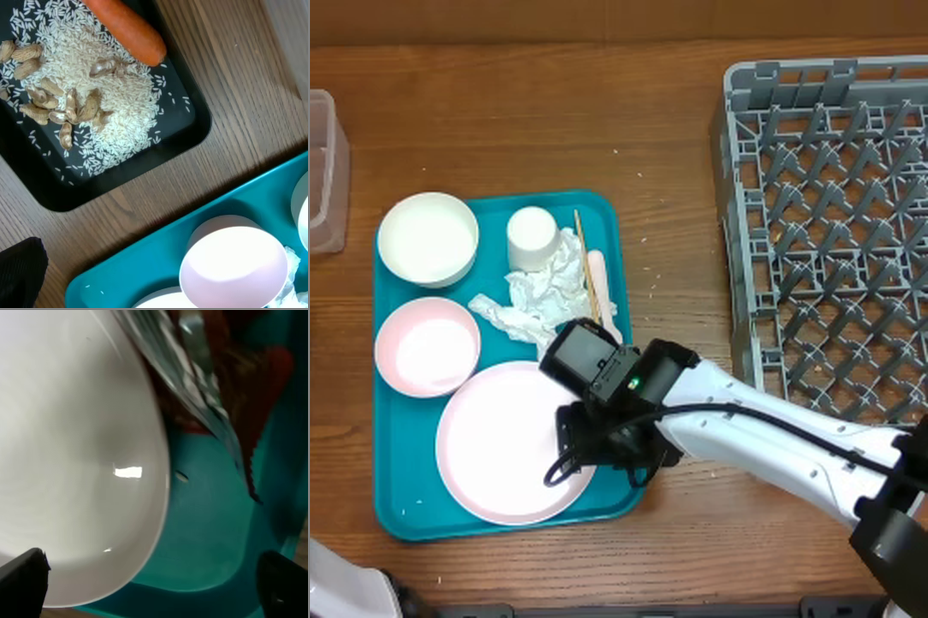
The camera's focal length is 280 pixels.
How far does pixel 0,34 lie from the point of view of this shot? No need to be exact. 11 inches.
How much distance separates the camera from the shallow black rectangular tray located at 187,120? No need to be exact. 11 inches.
Say which is nearer to the lens: pixel 27,243 or pixel 249,176. Pixel 27,243.
